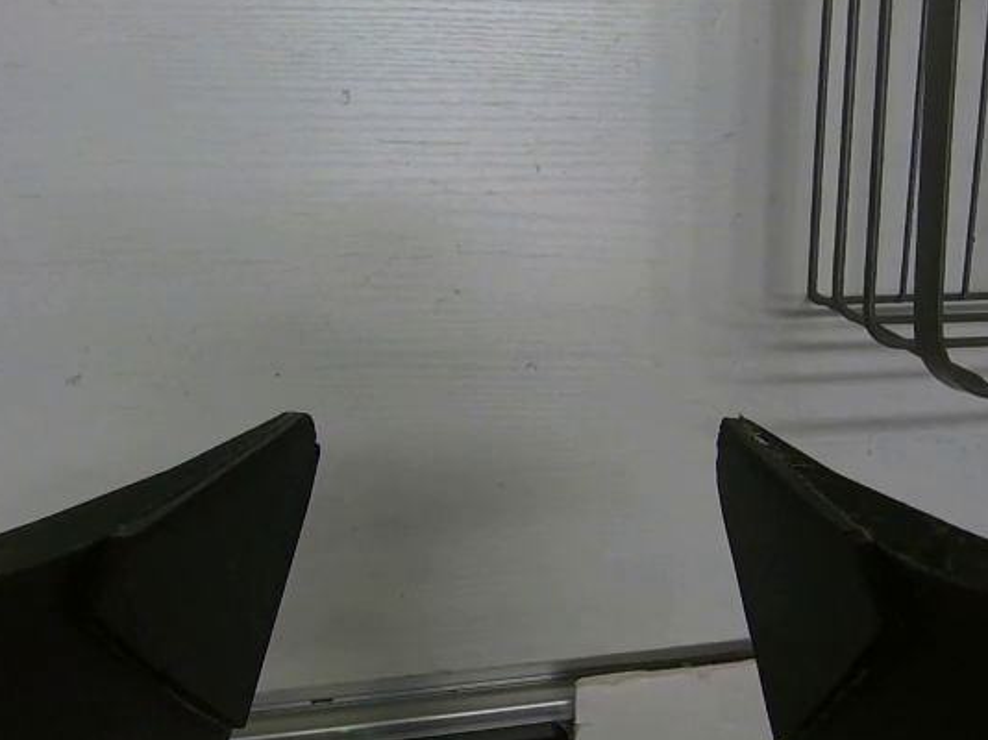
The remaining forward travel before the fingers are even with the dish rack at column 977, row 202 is 176 millimetres.
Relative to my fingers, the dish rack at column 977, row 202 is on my right.
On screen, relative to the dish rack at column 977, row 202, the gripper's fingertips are lower.
